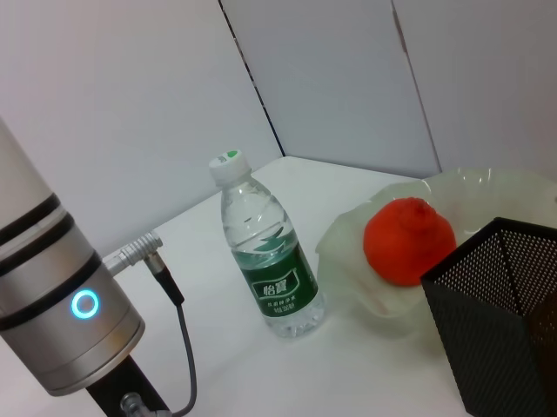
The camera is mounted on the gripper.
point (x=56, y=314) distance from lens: 26.5 cm
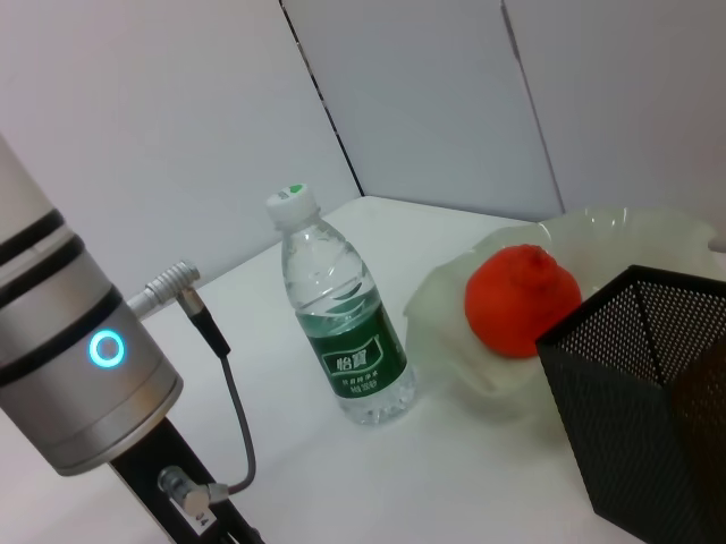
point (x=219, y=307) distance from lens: 83.2 cm
